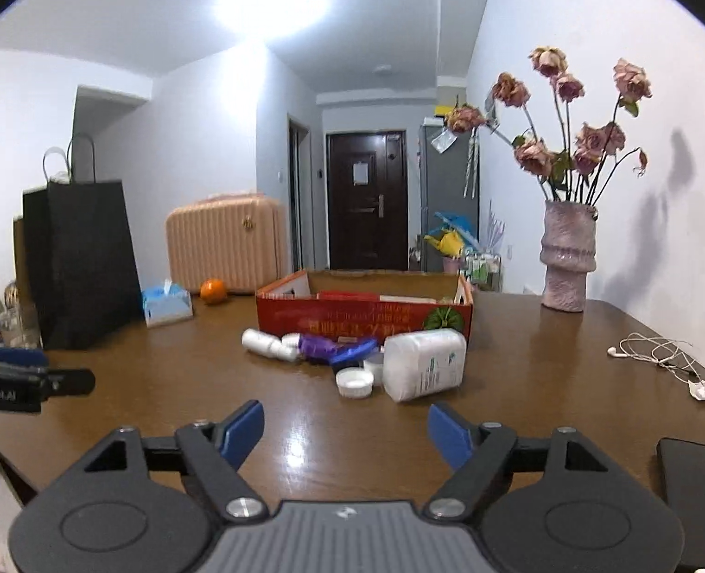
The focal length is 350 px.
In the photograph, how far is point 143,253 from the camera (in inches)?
130.89

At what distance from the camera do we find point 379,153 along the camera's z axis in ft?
15.848

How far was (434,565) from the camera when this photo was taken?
0.040 meters

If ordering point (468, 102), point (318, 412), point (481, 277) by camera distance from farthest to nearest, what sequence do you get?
point (468, 102) > point (481, 277) > point (318, 412)

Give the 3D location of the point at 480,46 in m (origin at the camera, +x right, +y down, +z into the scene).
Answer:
(1.079, -2.085, 2.274)

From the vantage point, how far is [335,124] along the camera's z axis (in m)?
4.833

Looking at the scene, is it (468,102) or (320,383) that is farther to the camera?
(468,102)

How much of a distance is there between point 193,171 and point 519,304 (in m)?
3.244

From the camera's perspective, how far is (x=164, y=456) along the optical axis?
0.269ft

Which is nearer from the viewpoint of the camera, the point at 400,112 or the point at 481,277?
the point at 481,277

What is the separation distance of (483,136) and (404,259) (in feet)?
8.683

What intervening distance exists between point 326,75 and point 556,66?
4.124m

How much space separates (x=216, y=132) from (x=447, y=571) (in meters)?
3.504

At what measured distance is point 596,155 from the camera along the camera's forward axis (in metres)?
0.498

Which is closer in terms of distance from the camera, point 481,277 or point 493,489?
point 493,489

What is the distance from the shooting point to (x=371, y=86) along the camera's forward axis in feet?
13.929

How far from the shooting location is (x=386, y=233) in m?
5.073

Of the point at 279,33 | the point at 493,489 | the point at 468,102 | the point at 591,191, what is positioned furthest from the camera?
the point at 468,102

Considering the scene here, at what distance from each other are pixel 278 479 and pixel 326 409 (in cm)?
11.1

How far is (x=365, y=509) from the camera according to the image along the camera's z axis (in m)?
0.056

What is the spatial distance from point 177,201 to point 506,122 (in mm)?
3007

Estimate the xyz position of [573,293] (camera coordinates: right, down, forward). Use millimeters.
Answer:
(483, 3, 646)

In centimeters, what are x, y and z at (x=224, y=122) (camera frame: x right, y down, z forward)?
(-120.2, -159.8, 286.9)
